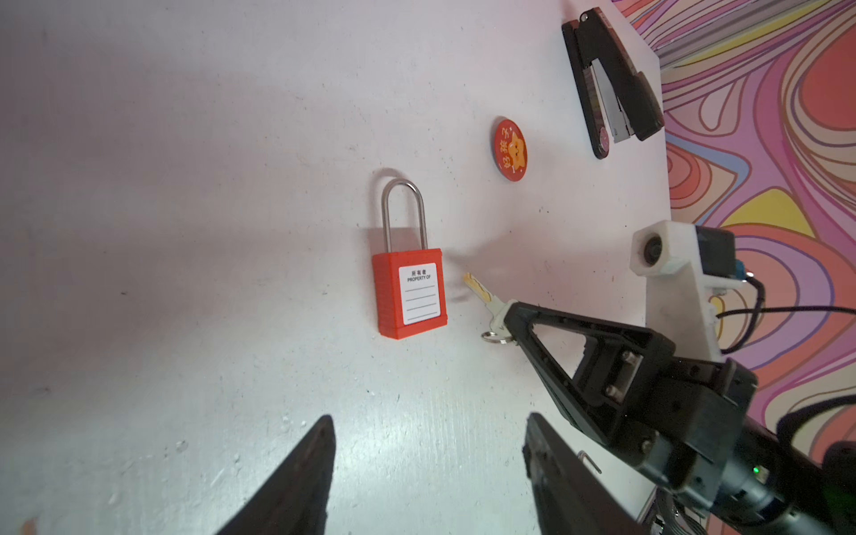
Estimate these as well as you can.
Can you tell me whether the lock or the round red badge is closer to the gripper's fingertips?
lock
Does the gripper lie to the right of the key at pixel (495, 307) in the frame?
no
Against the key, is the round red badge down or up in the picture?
up
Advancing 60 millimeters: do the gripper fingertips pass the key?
no
